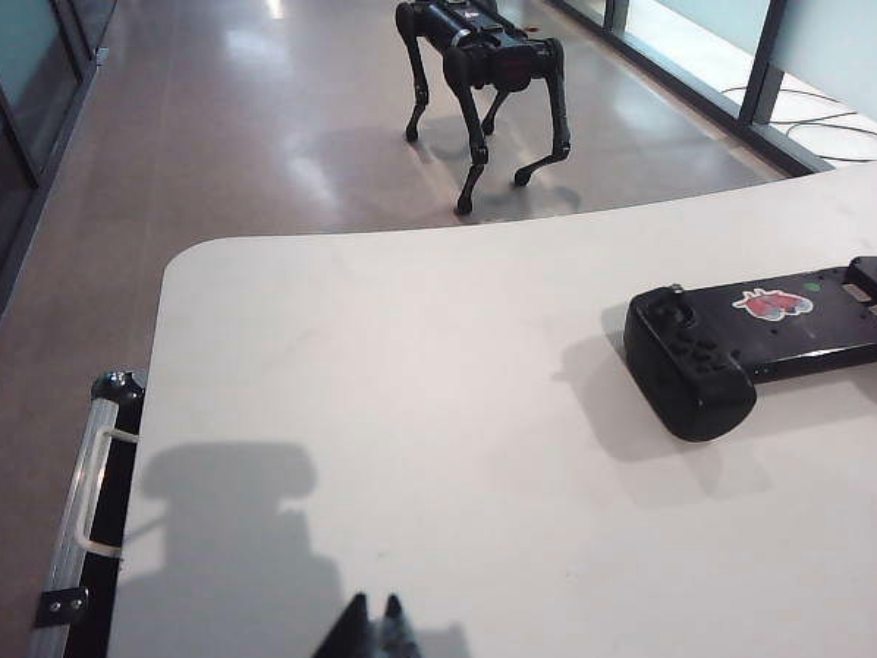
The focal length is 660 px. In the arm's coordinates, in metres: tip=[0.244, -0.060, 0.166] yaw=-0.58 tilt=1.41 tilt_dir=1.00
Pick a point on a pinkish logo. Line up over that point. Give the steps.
Pinkish logo: at (772, 304)
Spot straight below the gripper: below the image
Error right in the image ≈ 0.218 m
Error up in the image ≈ 0.322 m
Image right, in the arm's axes = (cos(yaw), sin(yaw)) = (cos(-0.58), sin(-0.58)) = (0.836, -0.548)
Image up, in the arm's axes = (-sin(yaw), cos(yaw)) = (0.548, 0.836)
Move = error right × image right + error up × image up = 0.218 × (0.836, -0.548) + 0.322 × (0.548, 0.836) = (0.359, 0.150) m
Goal = tip + move = (0.244, -0.060) + (0.359, 0.150) = (0.603, 0.090) m
Distance to move = √(0.359² + 0.150²) = 0.389 m
Lined up before moving (within 0.02 m)? 0.389 ≥ 0.02, so no
